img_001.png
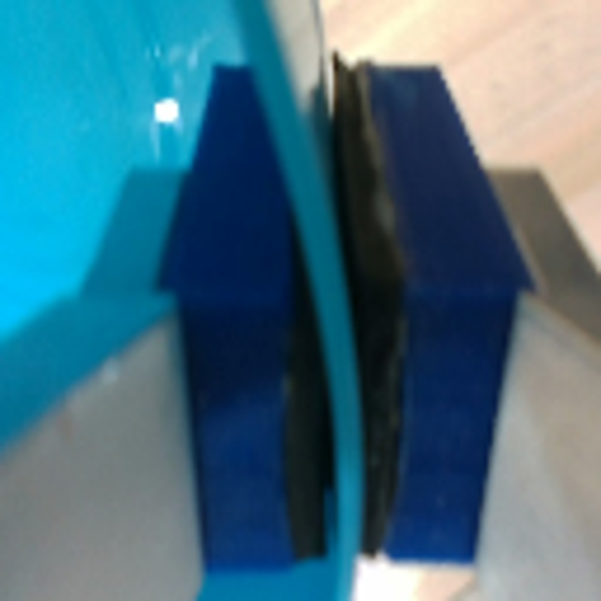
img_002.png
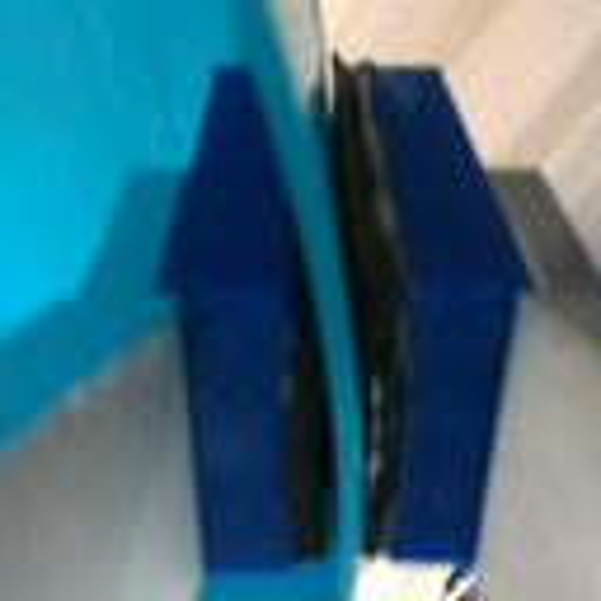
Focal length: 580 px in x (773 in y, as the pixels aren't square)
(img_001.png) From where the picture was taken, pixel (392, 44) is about 21.1 centimeters away.
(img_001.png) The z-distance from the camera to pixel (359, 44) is 20.8 centimeters.
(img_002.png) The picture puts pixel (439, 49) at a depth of 40.3 centimeters.
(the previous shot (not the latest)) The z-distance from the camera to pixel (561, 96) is 23.5 centimeters.
